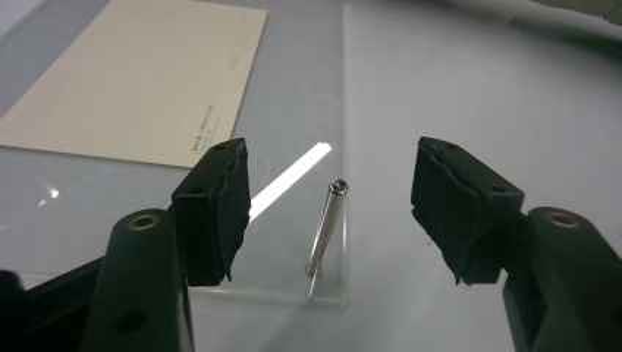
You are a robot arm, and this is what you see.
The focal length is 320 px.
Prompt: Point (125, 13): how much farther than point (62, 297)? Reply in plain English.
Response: 8.1 inches behind.

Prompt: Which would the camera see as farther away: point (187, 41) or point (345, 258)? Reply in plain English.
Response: Point (187, 41) is further.

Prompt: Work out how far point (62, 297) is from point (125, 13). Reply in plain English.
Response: roughly 11.2 inches

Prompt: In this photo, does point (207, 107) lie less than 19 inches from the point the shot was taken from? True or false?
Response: True

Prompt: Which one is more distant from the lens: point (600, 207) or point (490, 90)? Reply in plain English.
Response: Point (490, 90) is more distant.

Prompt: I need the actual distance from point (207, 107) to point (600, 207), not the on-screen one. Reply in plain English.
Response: Straight line: 10.0 inches.

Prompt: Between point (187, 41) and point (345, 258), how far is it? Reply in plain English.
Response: Looks like 8.3 inches.

